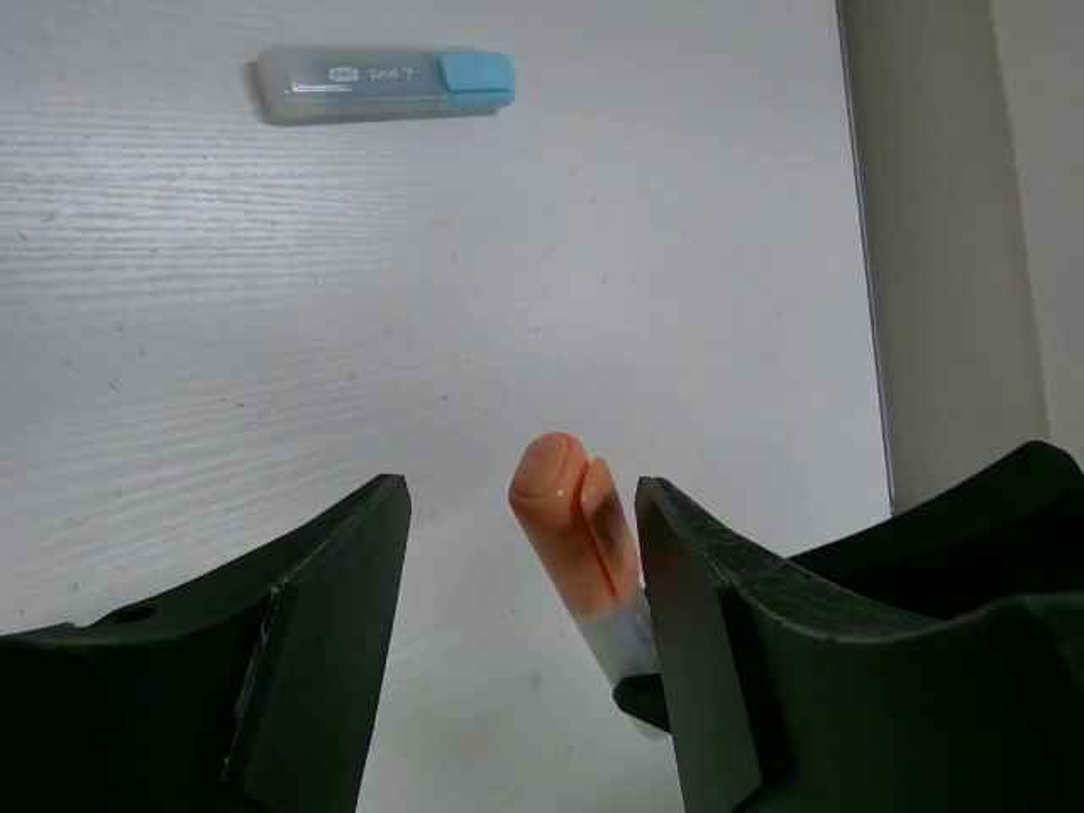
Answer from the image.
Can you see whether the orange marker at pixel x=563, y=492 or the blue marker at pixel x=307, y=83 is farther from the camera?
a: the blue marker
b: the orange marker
a
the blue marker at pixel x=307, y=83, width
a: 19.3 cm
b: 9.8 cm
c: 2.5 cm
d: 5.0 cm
c
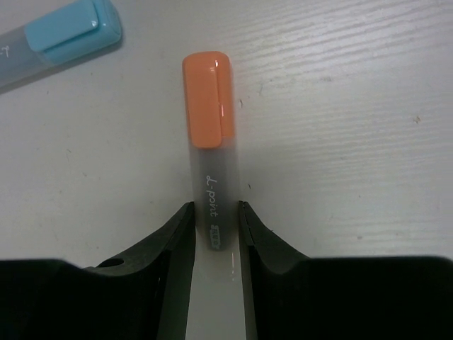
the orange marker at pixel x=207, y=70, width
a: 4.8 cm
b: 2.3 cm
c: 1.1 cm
b
